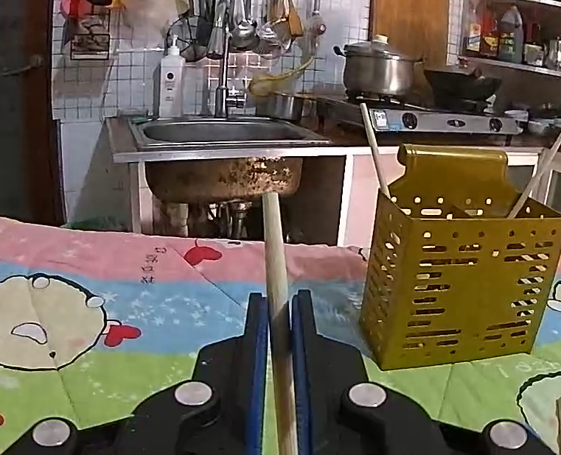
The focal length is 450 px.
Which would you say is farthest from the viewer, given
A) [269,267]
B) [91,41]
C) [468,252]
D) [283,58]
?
[283,58]

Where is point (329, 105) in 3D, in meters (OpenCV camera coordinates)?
(0.169, -0.414, 1.508)

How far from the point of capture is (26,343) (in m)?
0.321

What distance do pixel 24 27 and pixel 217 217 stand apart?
95.8 centimetres

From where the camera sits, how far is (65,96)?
55.03 inches

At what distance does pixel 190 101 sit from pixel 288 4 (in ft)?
1.653

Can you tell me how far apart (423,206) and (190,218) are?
132.9 centimetres

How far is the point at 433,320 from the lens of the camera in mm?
337

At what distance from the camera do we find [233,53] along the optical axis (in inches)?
58.33

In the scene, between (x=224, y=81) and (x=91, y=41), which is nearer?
(x=91, y=41)

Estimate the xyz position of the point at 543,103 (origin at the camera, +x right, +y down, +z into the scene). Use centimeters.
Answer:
(138.5, -62.9, 204.2)

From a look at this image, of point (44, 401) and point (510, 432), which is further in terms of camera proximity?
point (44, 401)

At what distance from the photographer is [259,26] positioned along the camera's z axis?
1492 mm

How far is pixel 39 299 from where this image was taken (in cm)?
38.2

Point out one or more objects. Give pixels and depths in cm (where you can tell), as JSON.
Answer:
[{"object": "pale wooden chopstick", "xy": [273, 242]}, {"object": "steel sink", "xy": [222, 132]}, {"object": "yellow perforated utensil holder", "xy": [463, 286], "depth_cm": 32.9}]

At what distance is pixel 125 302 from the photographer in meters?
0.403

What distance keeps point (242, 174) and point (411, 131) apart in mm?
549

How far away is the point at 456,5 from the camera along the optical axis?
6.105ft
